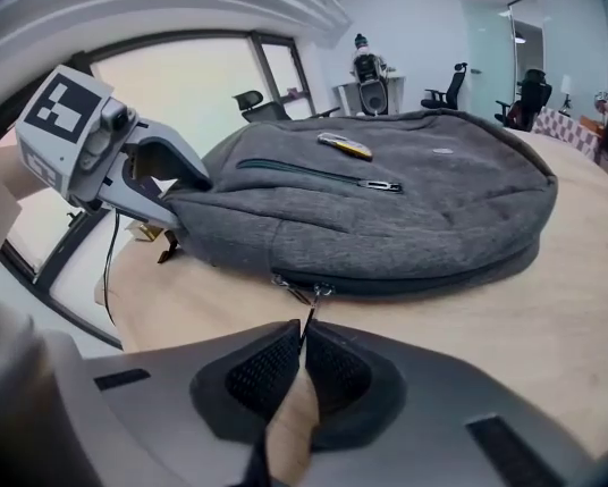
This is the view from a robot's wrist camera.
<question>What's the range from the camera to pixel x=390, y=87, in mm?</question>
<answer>2037 mm</answer>
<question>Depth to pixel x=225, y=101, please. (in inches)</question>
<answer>43 in</answer>
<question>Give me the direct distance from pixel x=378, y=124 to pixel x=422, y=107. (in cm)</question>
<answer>338 cm</answer>
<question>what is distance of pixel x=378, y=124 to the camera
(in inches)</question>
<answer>9 in</answer>
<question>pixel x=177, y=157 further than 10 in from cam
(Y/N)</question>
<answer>N</answer>
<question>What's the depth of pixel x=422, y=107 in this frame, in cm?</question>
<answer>206 cm</answer>
